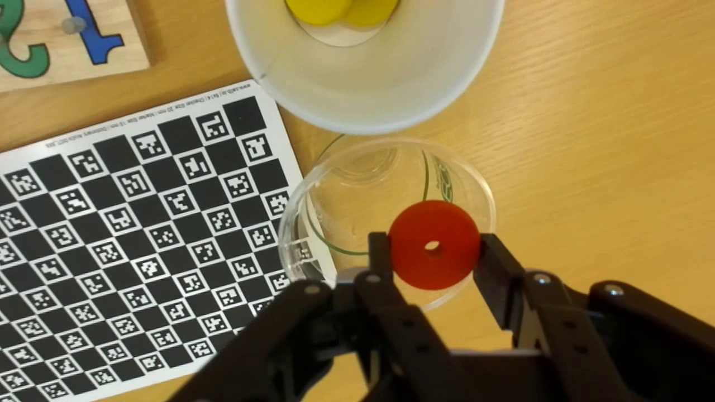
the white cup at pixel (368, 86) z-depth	18.0 cm
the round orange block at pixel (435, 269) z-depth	16.6 cm
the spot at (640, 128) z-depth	28.7 cm
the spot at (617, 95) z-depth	27.3 cm
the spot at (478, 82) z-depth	25.7 cm
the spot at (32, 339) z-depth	29.7 cm
